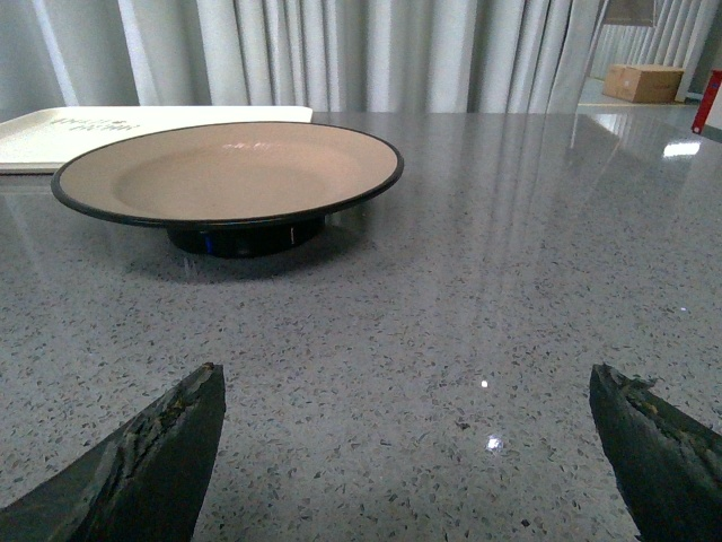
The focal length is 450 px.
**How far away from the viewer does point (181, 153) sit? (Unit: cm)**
36.6 cm

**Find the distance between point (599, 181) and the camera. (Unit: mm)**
427 mm

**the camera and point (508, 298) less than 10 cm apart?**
No

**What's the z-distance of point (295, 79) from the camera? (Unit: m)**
0.695 m

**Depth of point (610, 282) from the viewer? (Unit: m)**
0.264 m

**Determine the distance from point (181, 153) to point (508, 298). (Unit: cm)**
28.1 cm

